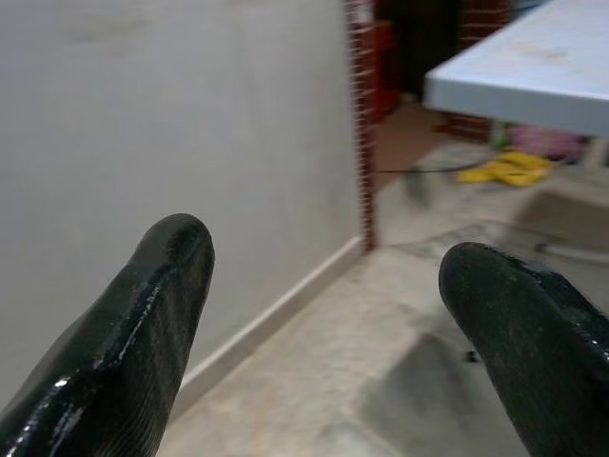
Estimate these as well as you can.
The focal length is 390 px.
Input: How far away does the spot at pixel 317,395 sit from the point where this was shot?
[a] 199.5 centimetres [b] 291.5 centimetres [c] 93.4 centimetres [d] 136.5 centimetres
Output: [c]
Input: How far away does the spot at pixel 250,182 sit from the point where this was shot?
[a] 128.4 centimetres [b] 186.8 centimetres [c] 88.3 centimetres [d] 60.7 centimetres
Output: [c]
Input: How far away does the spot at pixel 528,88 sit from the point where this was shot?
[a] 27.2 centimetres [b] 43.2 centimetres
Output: [b]
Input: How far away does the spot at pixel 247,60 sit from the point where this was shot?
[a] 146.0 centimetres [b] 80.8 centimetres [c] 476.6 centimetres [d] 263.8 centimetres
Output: [b]
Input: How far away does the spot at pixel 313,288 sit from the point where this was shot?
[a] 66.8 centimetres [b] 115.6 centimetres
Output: [b]
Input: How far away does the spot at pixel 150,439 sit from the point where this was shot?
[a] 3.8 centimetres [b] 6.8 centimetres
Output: [b]
